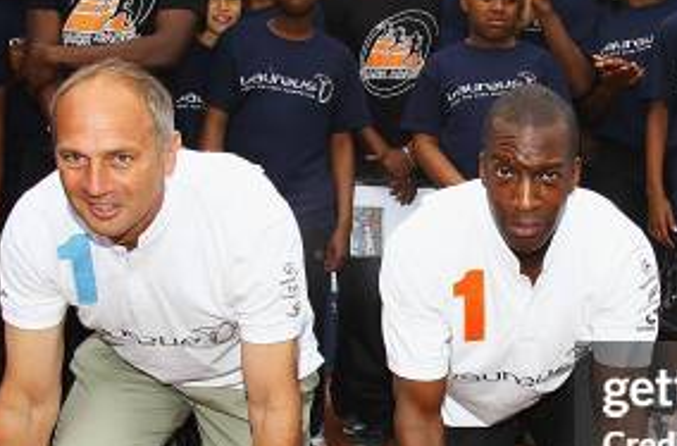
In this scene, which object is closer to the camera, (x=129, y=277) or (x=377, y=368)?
(x=129, y=277)

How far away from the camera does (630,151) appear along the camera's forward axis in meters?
5.03

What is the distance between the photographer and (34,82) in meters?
4.45

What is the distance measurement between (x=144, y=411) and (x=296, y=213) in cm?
124

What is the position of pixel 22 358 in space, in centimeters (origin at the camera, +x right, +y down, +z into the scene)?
(-87, 38, 310)

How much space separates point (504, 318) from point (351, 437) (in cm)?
214

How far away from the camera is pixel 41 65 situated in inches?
173

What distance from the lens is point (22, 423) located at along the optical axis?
3.06 m

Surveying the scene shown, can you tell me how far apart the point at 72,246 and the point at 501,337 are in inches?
48.6

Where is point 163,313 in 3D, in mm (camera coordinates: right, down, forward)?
(-512, 268, 3275)

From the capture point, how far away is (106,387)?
374 centimetres

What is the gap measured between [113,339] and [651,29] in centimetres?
294

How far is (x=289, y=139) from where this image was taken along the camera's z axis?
15.2 ft

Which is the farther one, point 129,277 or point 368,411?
point 368,411

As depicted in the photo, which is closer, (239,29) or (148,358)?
(148,358)

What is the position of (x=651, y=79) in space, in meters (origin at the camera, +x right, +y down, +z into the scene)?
(1.35, -0.62, 4.60)

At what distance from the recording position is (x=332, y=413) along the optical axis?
19.2 feet

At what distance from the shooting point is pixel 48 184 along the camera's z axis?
10.6 feet

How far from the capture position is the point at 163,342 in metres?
3.38

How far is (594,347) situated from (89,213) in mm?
1429

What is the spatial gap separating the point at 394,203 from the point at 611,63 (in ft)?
3.78
